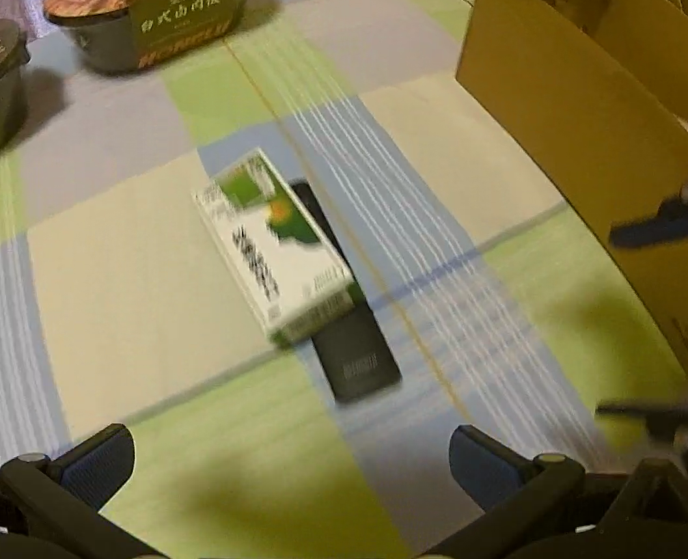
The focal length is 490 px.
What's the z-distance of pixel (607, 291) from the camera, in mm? 322 mm
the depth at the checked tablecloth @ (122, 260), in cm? 30.0 cm
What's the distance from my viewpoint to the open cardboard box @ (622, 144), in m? 0.283 m
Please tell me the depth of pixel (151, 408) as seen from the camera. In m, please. 0.255 m
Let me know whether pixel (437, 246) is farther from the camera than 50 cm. no
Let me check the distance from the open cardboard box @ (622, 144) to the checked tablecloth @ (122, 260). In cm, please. 34.6 cm
